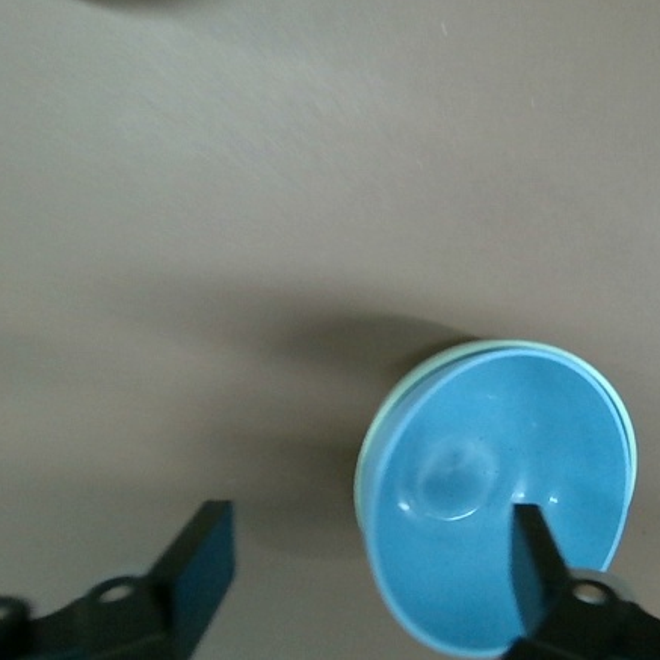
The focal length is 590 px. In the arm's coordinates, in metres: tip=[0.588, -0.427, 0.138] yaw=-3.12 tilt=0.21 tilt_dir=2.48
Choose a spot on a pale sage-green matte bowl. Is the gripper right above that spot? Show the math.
Pale sage-green matte bowl: pixel (413, 376)
Going straight down, the gripper lands at: (344, 367)
Gap right in the image ≈ 0.027 m
Gap up in the image ≈ 0.011 m
Image right, in the arm's axes = (cos(yaw), sin(yaw)) = (cos(-3.12), sin(-3.12)) = (-1.000, -0.022)
Image up, in the arm's axes = (-sin(yaw), cos(yaw)) = (0.022, -1.000)
Move = gap right · image right + gap up · image up = 0.027 · (-1.000, -0.022) + 0.011 · (0.022, -1.000) = (-0.027, -0.012) m
Target = tip + move = (0.588, -0.427) + (-0.027, -0.012) = (0.561, -0.439) m
Length of the move = √((-0.027)² + (-0.012)²) = 0.030 m
Lined up (within 0.02 m)? 0.030 ≥ 0.02, so no
